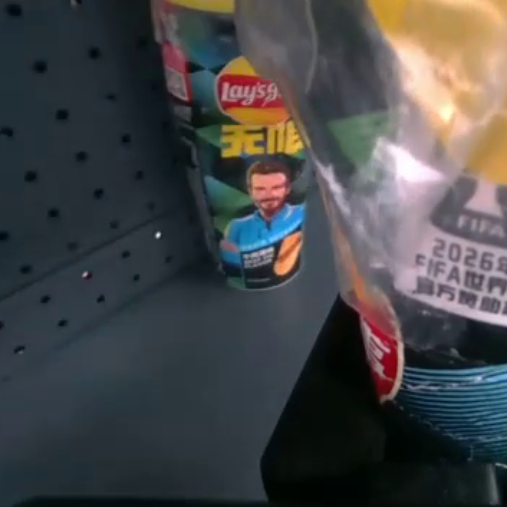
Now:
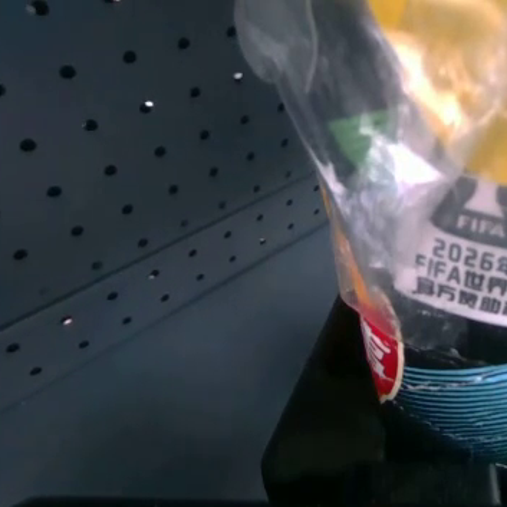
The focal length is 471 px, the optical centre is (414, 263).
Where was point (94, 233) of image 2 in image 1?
[19, 238]
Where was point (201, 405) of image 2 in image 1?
[140, 400]
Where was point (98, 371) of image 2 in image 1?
[34, 373]
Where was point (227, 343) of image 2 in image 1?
[166, 340]
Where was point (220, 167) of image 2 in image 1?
[145, 170]
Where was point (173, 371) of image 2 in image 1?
[111, 369]
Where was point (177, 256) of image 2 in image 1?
[110, 257]
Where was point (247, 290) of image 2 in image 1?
[186, 289]
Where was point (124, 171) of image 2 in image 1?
[46, 176]
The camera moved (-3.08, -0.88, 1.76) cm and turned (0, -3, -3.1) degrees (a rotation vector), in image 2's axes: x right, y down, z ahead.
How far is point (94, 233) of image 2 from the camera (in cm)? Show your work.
Same point in image 1: (19, 238)
Lens distortion: too large to triangulate
Depth ≈ 23.7 cm
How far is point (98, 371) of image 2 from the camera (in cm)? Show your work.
Same point in image 1: (34, 373)
Lens distortion: too large to triangulate
Depth ≈ 27.0 cm
